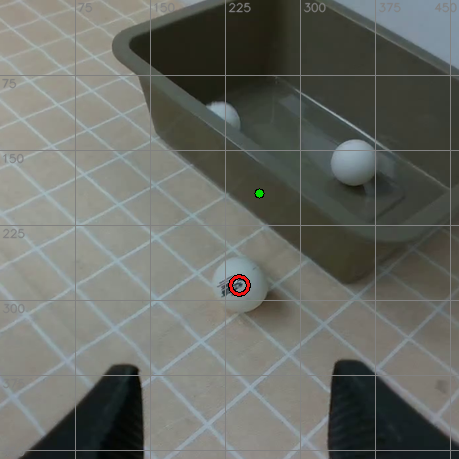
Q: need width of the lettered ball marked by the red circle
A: 3.7 cm
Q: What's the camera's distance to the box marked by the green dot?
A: 47.6 cm
